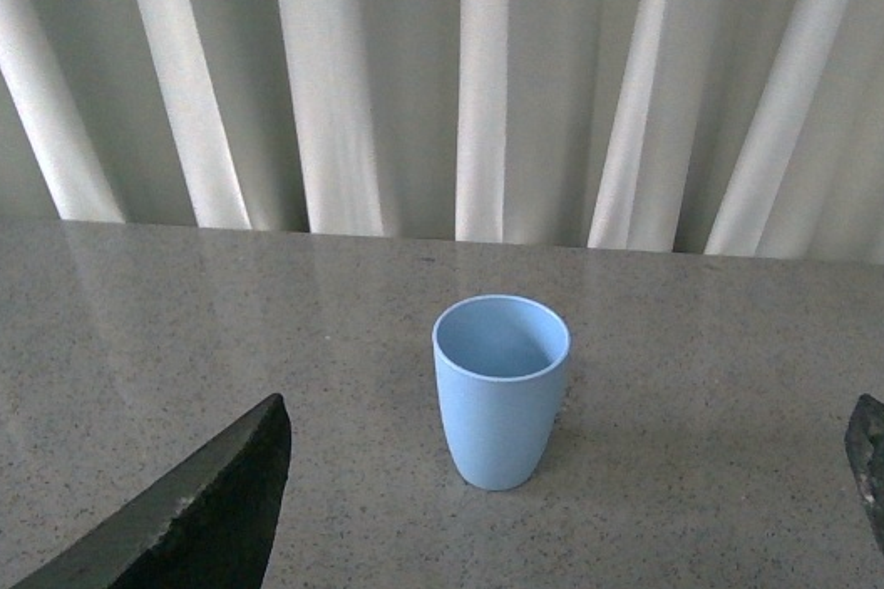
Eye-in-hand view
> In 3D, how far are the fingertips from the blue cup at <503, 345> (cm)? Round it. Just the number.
33
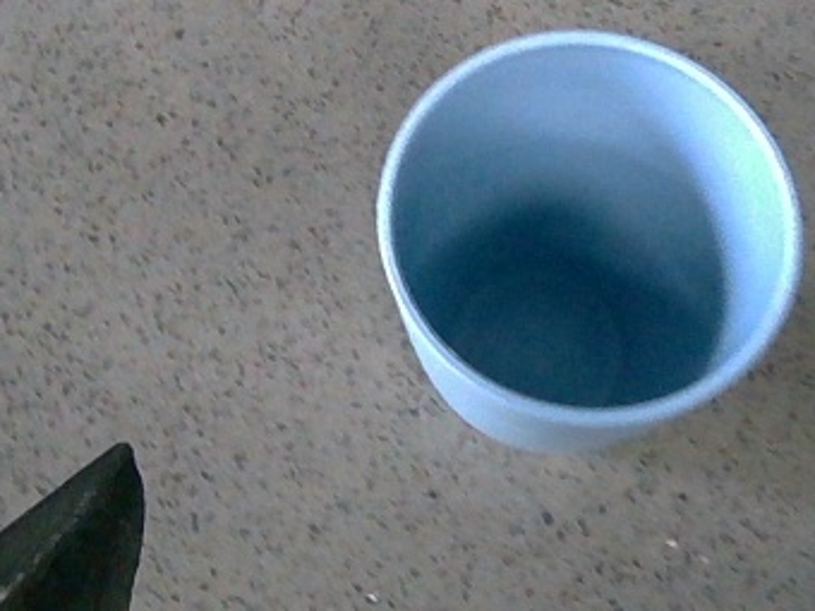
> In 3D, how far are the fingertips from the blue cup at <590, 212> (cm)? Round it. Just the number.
16
